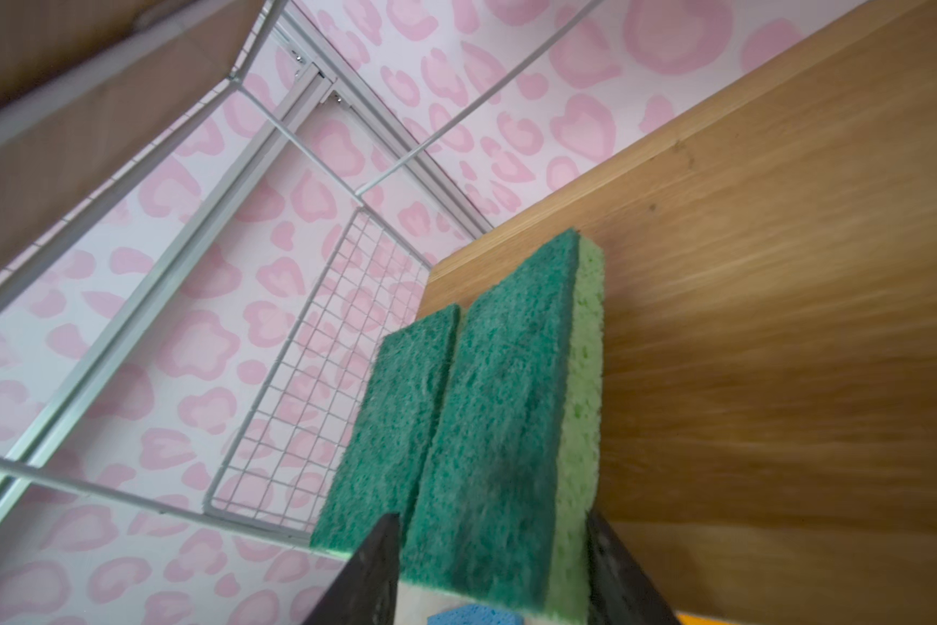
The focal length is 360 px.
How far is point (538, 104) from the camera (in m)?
0.371
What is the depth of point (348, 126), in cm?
52.5
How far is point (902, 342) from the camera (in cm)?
8.2
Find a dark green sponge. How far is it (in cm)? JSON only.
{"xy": [480, 534], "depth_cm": 9.6}
